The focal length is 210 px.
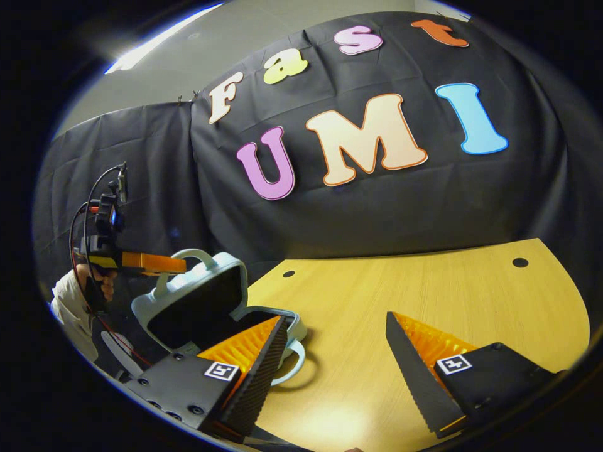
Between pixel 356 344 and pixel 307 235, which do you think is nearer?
pixel 356 344

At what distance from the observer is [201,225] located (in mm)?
1024

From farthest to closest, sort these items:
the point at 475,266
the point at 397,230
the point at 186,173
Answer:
the point at 186,173 → the point at 397,230 → the point at 475,266

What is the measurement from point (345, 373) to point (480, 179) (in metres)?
0.71

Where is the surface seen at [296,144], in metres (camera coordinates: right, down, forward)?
(-0.030, -0.348, 0.701)

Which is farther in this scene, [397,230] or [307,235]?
[307,235]

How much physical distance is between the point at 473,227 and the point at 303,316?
2.109 ft

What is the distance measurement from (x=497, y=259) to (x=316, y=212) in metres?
0.68

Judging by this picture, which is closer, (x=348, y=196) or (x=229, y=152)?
(x=348, y=196)

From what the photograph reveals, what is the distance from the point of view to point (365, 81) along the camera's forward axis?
19.98 inches

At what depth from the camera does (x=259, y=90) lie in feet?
2.34

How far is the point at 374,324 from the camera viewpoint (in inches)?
16.05

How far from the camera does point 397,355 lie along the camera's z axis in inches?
3.76

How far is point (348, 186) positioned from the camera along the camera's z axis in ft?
2.17

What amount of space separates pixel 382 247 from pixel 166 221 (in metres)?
1.01

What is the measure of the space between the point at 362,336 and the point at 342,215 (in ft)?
1.54

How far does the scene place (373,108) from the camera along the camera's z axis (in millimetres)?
533

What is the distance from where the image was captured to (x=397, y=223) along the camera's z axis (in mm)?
627

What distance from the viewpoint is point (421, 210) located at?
0.57 metres

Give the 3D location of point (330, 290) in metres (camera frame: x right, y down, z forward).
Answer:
(0.089, 0.237, 0.610)

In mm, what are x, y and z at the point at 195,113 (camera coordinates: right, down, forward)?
(-708, -792, 950)

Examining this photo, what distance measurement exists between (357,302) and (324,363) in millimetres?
227

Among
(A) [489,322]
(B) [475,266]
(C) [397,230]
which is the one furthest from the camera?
(C) [397,230]
